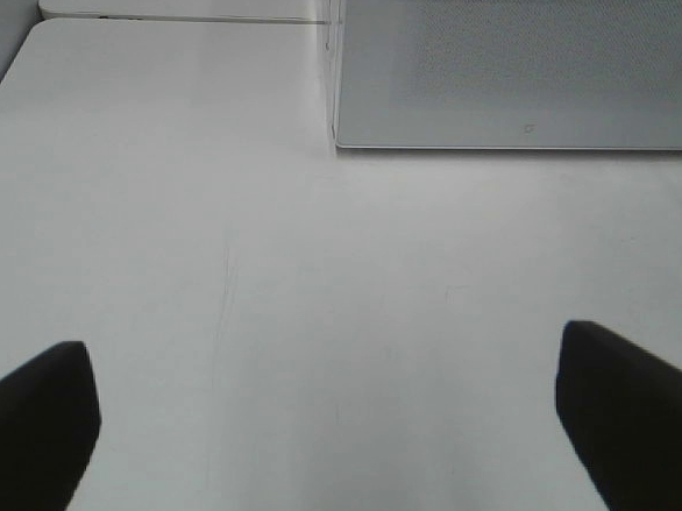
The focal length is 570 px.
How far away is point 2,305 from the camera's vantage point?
1.382ft

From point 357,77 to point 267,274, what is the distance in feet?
0.596

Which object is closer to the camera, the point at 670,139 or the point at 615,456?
the point at 615,456

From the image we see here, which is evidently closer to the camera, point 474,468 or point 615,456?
point 615,456

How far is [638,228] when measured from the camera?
49.6cm

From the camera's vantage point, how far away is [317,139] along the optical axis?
55.8 centimetres

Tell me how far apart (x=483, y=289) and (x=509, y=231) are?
0.229 feet

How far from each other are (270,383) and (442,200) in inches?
8.89

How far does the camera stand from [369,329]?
421mm

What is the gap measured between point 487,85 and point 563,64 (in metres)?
0.063

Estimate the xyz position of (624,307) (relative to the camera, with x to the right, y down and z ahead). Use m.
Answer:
(0.213, 0.039, 0.443)

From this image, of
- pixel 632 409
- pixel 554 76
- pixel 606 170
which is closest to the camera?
pixel 632 409

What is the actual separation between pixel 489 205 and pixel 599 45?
0.154 meters

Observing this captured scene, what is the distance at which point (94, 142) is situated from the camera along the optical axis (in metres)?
0.543

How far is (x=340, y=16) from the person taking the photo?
0.460 metres

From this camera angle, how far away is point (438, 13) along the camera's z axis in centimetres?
44.2

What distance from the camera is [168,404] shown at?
1.242 ft

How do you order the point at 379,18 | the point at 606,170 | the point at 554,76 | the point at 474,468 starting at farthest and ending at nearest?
the point at 606,170
the point at 554,76
the point at 379,18
the point at 474,468

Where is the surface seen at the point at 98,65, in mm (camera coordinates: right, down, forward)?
(-268, -209, 625)

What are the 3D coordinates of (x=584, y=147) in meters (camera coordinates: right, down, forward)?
(0.230, -0.103, 0.547)

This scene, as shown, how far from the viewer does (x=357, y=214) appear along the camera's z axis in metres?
0.494

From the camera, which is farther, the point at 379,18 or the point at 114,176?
the point at 114,176

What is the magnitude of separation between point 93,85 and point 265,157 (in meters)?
0.219
